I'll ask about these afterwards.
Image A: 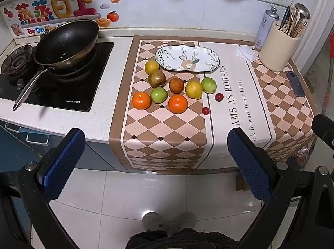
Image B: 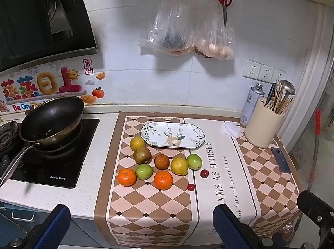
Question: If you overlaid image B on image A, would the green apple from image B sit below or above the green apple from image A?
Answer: below

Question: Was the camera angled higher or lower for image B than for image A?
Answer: higher

